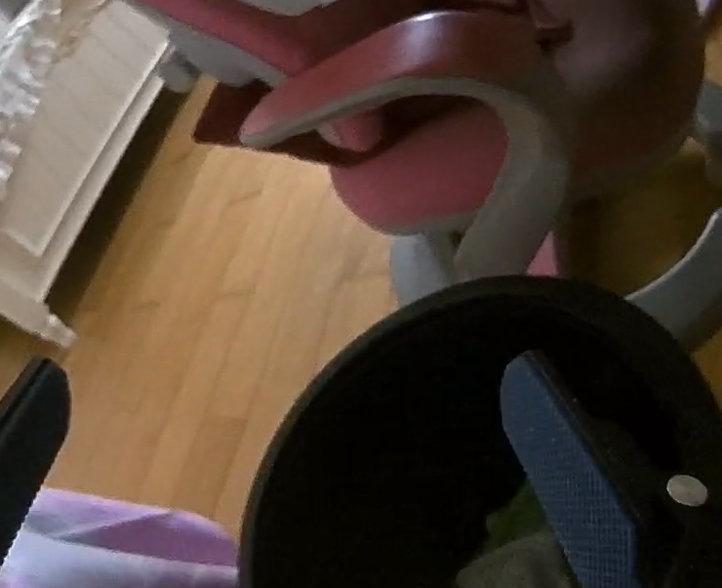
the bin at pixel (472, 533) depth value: 52cm
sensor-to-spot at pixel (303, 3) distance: 30cm
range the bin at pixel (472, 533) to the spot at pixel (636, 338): 30cm
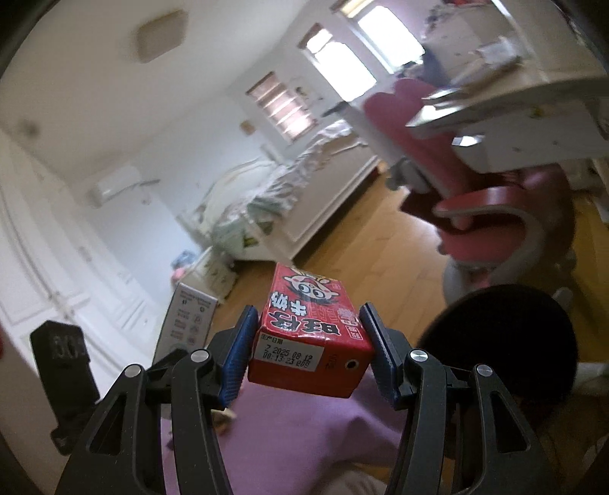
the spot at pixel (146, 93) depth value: 210cm
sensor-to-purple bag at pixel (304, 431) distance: 23cm
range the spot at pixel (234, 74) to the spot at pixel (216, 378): 484cm
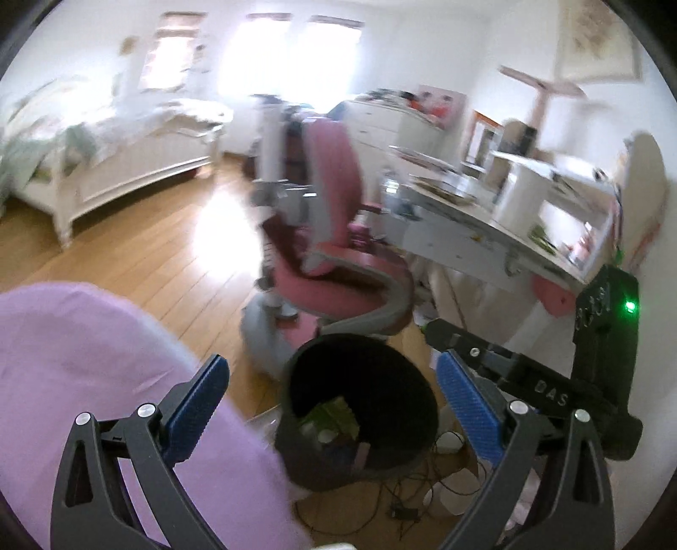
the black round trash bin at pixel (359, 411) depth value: 60cm
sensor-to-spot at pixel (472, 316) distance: 100cm
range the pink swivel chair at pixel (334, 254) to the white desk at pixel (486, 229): 31cm
